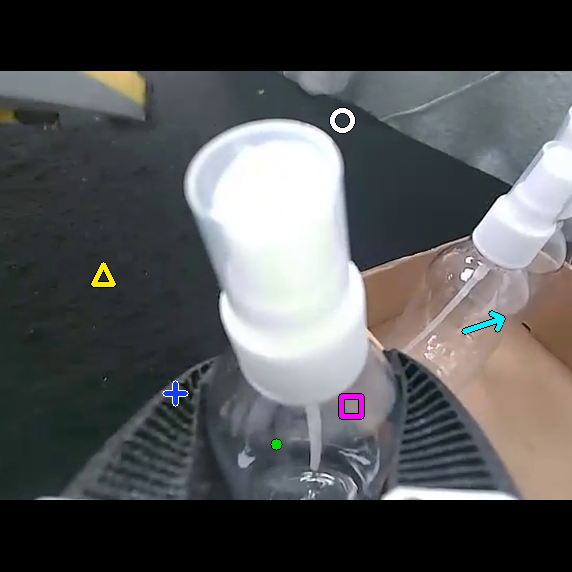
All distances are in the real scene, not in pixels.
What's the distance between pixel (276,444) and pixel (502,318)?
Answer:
roughly 11.9cm
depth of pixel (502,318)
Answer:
Depth: 18.0cm.
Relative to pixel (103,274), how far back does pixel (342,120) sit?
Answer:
Looks like 17.0cm.
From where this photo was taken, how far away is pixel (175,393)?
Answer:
I'd say 11.3cm.
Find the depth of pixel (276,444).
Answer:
About 10.0cm from the camera.
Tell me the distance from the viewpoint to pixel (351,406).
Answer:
Roughly 9.8cm from the viewpoint.
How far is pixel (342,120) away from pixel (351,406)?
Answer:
About 38.6cm apart.
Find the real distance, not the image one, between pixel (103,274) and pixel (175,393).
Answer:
It comes to 17.4cm.
